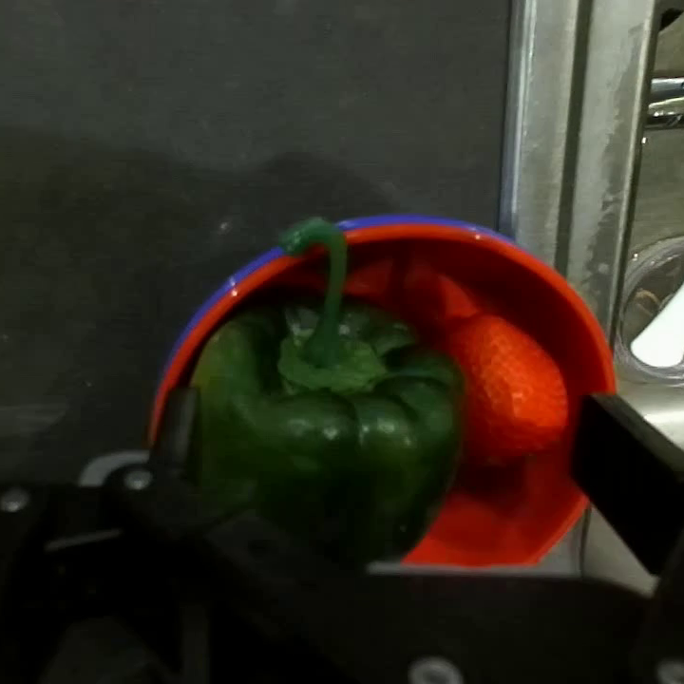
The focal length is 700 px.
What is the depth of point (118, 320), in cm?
24.1
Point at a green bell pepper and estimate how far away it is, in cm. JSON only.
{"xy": [328, 430], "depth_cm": 16.5}
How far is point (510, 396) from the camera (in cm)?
19.8
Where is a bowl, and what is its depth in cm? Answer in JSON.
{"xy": [514, 506], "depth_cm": 21.8}
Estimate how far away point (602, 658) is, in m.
0.081
